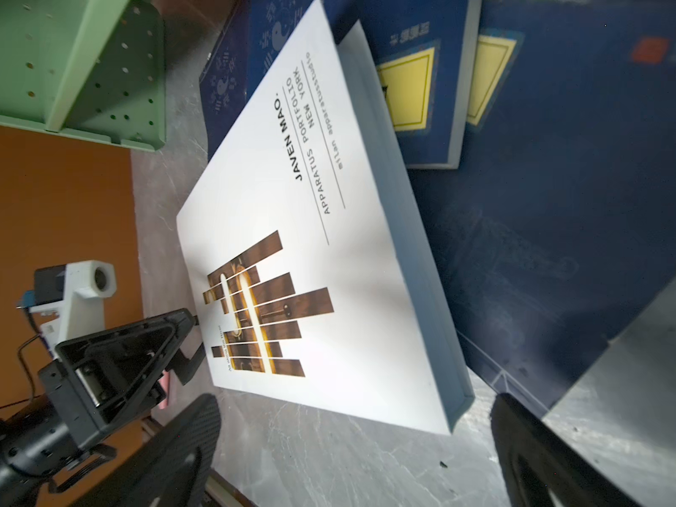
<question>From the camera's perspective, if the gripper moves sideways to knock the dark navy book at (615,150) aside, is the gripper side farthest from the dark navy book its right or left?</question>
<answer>left</answer>
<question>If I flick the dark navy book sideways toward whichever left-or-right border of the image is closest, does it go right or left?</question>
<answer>right</answer>
